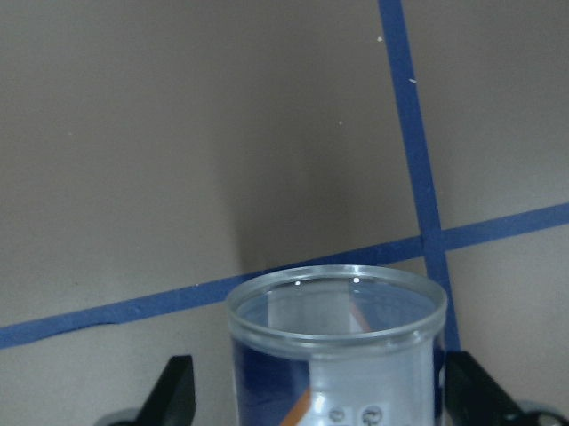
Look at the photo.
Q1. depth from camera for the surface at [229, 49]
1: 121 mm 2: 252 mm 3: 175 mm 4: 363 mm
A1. 3: 175 mm

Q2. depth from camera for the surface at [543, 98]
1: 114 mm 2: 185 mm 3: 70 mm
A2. 2: 185 mm

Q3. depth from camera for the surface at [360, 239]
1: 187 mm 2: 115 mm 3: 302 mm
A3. 1: 187 mm

